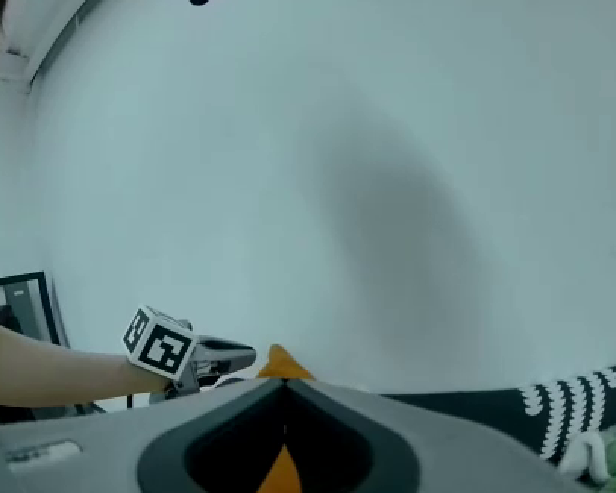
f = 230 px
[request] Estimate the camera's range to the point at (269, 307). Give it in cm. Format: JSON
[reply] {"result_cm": 51.7}
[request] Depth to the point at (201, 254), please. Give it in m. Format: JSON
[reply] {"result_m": 0.562}
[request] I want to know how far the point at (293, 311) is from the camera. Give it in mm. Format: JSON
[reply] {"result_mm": 501}
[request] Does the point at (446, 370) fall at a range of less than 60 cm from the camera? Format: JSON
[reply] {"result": true}
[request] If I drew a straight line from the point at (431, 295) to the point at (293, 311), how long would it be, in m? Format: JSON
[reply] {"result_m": 0.293}
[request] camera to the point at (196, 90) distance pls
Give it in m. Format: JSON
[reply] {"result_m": 0.543}
